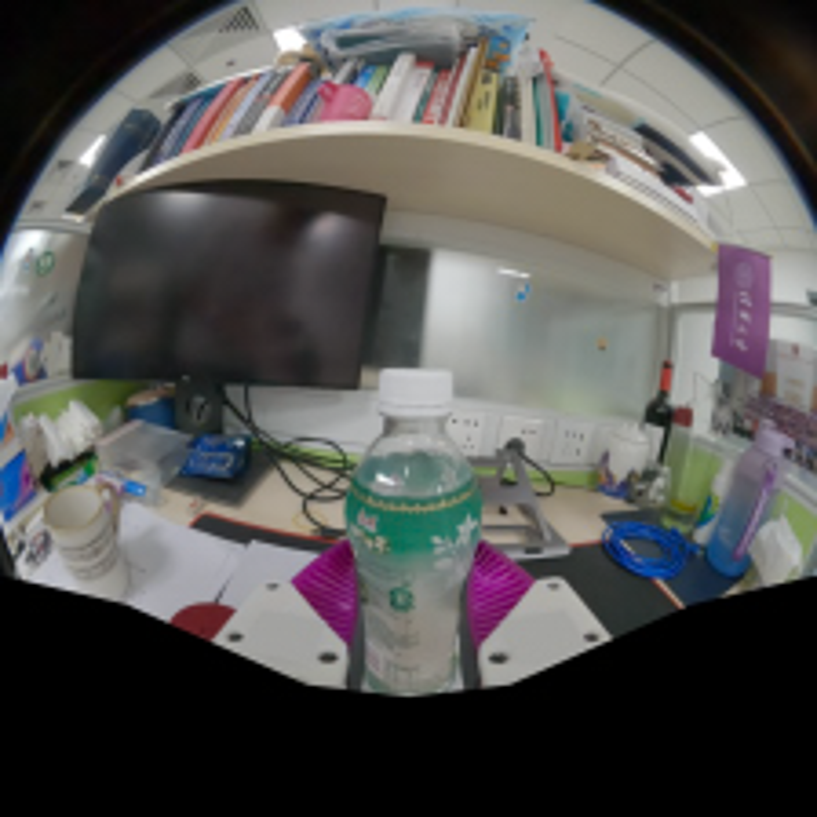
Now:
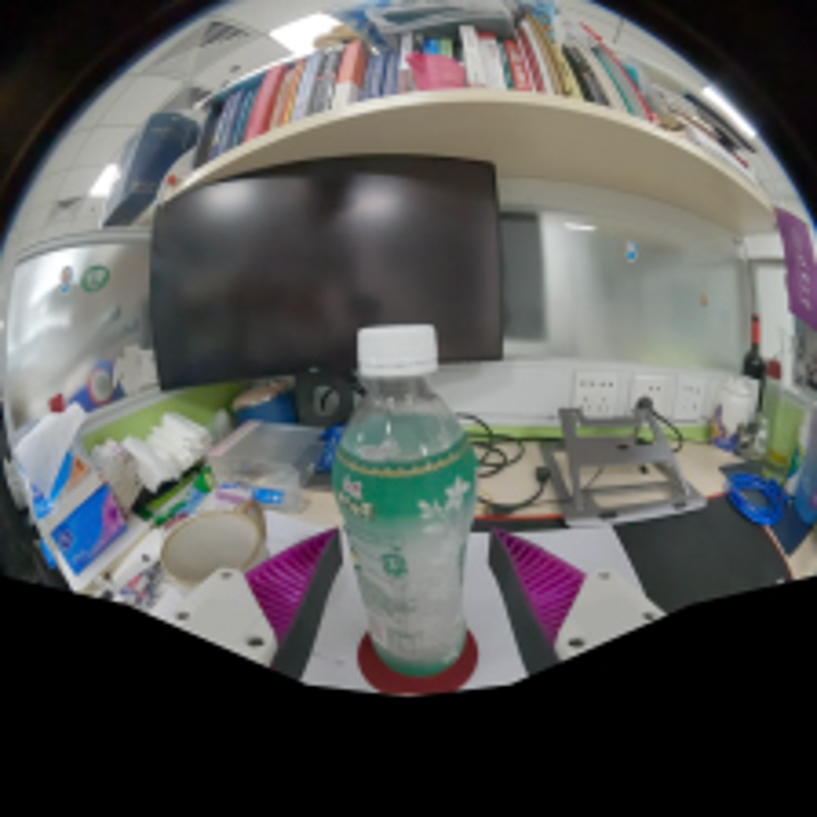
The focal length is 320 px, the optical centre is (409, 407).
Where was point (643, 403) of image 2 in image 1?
[513, 444]
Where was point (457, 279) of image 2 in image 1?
[326, 306]
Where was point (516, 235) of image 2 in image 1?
[403, 269]
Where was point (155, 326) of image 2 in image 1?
[76, 316]
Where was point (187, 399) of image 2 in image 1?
[91, 389]
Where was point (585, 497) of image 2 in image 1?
hidden
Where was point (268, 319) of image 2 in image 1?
[157, 325]
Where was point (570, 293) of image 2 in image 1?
[448, 331]
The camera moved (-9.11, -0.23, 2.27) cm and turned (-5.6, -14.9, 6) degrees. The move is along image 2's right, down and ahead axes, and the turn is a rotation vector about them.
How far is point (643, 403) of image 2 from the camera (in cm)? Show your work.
Same point in image 1: (513, 444)
Lens distortion: too large to triangulate
Estimated depth ≈ 45.6 cm
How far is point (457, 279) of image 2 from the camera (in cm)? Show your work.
Same point in image 1: (326, 306)
Lens distortion: too large to triangulate
Estimated depth ≈ 42.0 cm
